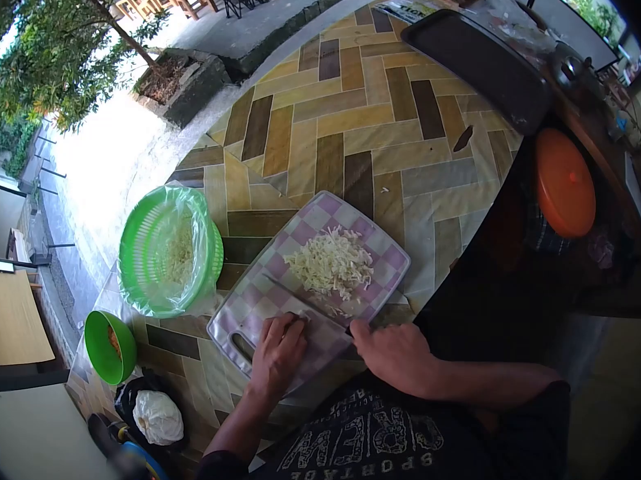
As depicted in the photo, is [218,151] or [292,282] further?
[218,151]

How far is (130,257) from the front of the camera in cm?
38.0

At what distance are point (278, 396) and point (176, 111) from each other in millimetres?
2187

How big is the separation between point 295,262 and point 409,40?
0.632 metres

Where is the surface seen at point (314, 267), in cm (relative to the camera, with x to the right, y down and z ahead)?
(-1.0, 4.4, 40.5)

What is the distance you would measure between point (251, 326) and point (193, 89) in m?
2.075

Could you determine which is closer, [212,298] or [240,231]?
[212,298]

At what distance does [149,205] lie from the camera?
1.251 feet

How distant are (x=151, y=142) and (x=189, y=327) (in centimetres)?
225.0

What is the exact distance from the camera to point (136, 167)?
1899 millimetres

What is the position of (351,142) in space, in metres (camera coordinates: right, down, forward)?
(0.063, -0.190, 0.465)

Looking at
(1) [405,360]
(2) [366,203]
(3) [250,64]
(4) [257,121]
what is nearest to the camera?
(1) [405,360]

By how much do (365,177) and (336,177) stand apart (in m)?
0.054

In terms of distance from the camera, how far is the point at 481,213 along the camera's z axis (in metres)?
0.410

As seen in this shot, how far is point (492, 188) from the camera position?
0.409 meters

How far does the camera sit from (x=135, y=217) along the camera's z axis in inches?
15.00

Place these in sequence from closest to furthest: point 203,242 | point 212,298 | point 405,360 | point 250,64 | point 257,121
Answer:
point 405,360 < point 203,242 < point 212,298 < point 257,121 < point 250,64

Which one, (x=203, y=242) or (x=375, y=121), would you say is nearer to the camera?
(x=203, y=242)

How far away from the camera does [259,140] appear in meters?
0.497

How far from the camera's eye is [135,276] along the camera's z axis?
15.06 inches

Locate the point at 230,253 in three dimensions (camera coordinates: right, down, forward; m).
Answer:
(-0.173, 0.026, 0.463)

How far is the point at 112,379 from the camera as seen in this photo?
1.307 ft

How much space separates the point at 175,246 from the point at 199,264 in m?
0.176
